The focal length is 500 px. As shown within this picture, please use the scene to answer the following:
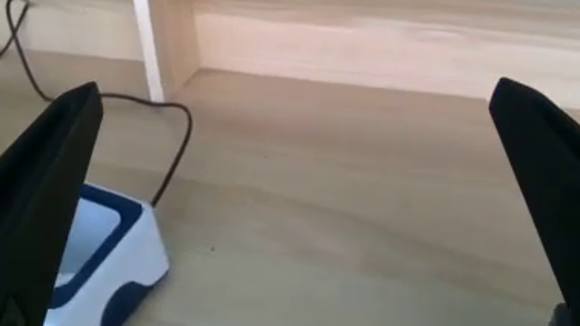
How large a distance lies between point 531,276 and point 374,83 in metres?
0.270

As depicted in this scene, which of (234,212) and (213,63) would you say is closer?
(234,212)

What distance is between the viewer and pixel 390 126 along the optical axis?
50.9 centimetres

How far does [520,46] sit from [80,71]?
0.506m

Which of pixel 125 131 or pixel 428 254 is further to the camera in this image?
pixel 125 131

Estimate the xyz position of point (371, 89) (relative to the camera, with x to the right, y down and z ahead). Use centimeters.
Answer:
(9.0, -8.3, 56.3)

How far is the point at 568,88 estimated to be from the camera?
0.505m

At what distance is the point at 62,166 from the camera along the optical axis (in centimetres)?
9.5

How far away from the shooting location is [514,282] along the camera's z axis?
364mm

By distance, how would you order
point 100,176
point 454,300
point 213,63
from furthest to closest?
point 213,63 > point 100,176 > point 454,300

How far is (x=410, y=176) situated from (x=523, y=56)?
0.573ft

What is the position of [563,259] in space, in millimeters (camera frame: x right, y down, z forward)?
(52, 18, 100)

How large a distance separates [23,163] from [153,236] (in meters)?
0.274

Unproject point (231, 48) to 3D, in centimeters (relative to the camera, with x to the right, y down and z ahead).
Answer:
(-7.2, -13.9, 59.4)

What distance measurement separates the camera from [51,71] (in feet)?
2.029

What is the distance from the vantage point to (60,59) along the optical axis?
2.126 ft

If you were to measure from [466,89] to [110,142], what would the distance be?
378 millimetres

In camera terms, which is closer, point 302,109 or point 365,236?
point 365,236

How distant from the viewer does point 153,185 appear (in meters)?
0.456

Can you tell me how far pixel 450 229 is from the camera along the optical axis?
403 mm

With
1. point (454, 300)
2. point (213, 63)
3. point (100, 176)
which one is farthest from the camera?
point (213, 63)

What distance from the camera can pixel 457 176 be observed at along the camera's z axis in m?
0.449
